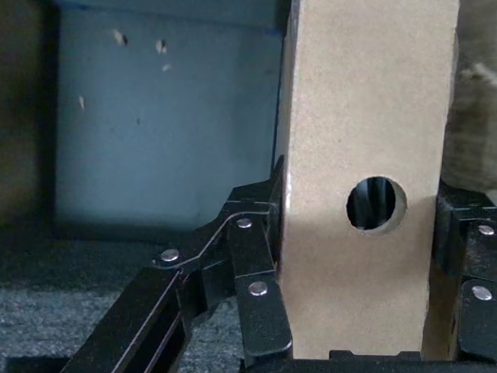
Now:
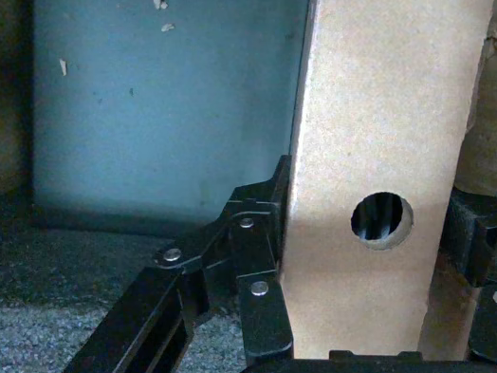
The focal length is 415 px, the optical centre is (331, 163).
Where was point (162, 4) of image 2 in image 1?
[163, 48]
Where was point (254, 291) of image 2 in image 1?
on the gripper
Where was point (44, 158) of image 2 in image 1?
[64, 179]
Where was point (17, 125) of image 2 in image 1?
[42, 152]
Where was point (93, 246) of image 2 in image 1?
[106, 251]
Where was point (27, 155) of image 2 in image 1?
[49, 177]
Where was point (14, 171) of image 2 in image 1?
[38, 191]
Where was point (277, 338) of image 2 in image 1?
on the gripper
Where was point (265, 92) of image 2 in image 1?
[248, 117]
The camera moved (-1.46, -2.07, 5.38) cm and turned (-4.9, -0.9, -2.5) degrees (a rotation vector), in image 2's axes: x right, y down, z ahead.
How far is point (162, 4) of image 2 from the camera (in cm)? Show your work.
Match in image 1: (163, 48)
Lens distortion: small
Without the rotation = (163, 48) rotated by (4.9, 0.9, 2.5) degrees = (172, 2)
Parallax in x = 172 - 162 = 10 px
Pixels from centre = 172 - 331 = -159 px
Depth = (focal length · move right - pixels from centre · move ahead) / parallax = (415 · (-1.46) - (-159) · 5.38) / 10 = (-605.9 - (-855.42)) / 10 = 249.52 / 10 = 25.0 cm
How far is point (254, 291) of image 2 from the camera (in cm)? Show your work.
Match in image 1: it moves with the camera, so can't triangulate
Depth ≈ 9.0 cm
